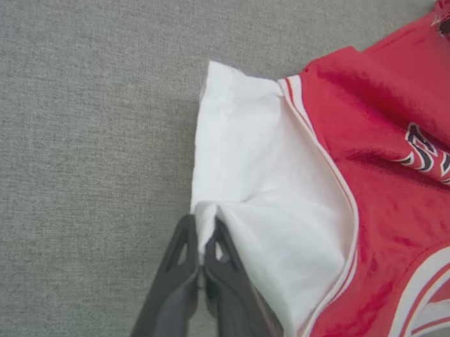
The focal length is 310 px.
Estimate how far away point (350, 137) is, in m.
0.197
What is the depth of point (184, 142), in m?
0.170
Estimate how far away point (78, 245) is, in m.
0.146
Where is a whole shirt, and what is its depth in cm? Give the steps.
Pixel: (418, 175)
Edge pixels: (351, 47), (433, 330)
Size in the image = sqrt((433 - 351)**2 + (330 - 47)**2) = 295 px
Actual size ~ 19.8 cm
Distance = focal length * actual size / size in the image = 310 * 19.8 / 295 = 20.8 cm
